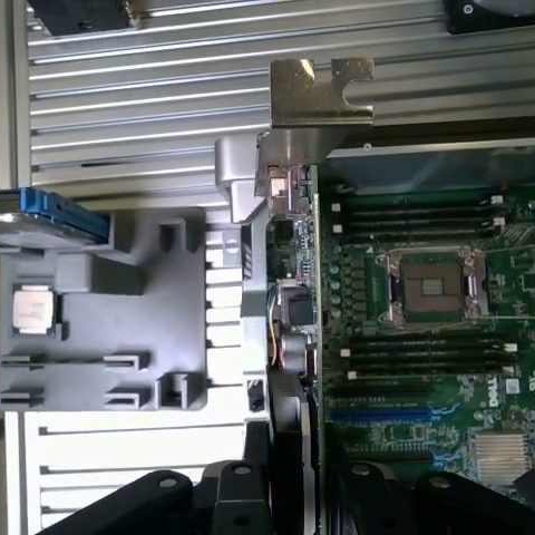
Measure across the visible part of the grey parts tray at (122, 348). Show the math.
True size ≈ 21.2 cm
Edges: (2, 311), (205, 309)
Apparent size = √((205 − 2)² + (311 − 309)²) = 203 px
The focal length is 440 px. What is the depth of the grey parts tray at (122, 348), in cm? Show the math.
Depth = focal length × true size / apparent size = 440 × 21.2 / 203 = 46.0 cm
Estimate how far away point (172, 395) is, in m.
0.419
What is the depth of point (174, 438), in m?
0.446
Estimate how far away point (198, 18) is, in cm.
47.1
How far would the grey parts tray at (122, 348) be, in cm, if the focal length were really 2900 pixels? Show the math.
Depth = focal length × true size / apparent size = 2900 × 21.2 / 203 = 302.9 cm
